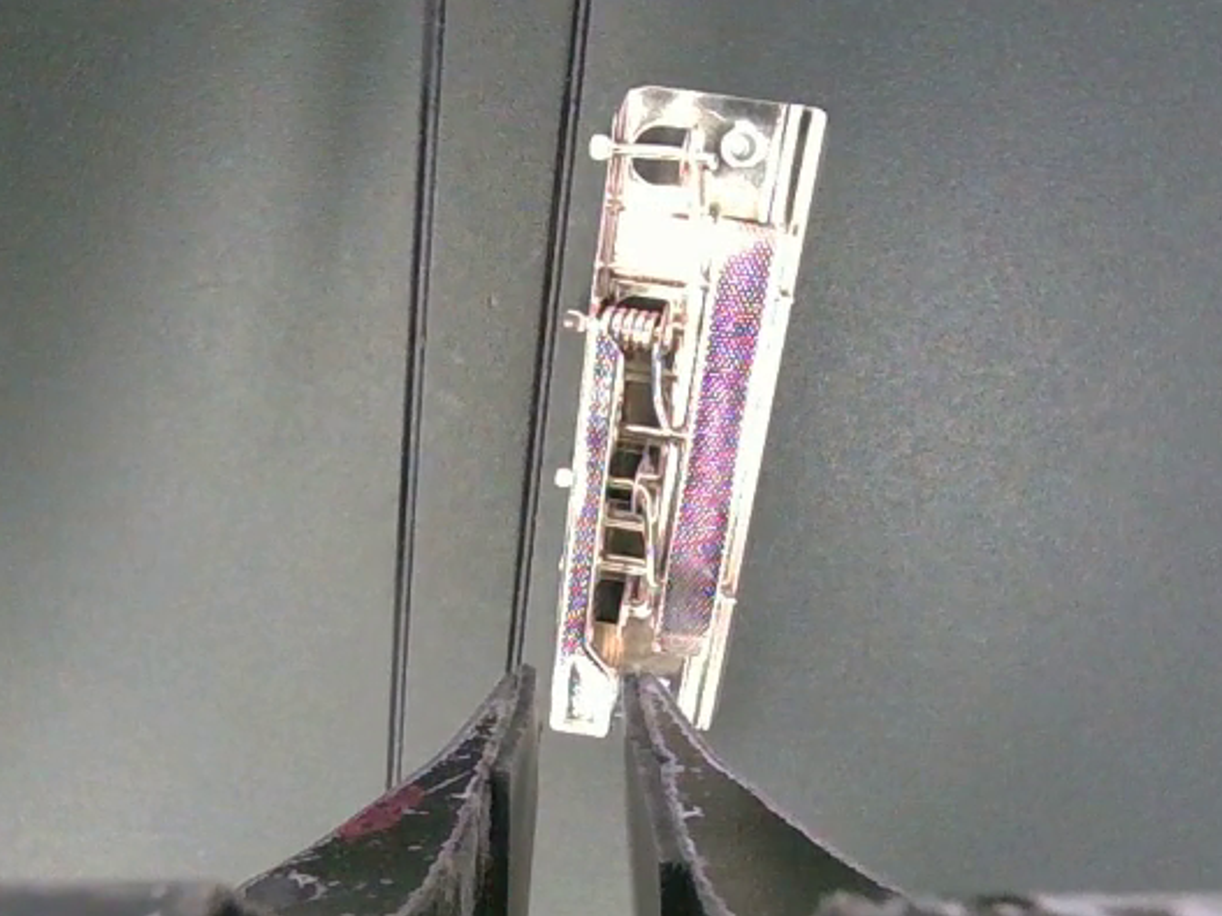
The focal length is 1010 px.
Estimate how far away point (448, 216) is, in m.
0.151
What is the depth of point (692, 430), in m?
0.140
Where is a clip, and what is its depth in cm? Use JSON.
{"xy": [710, 161], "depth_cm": 13.3}
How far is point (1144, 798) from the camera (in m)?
0.178
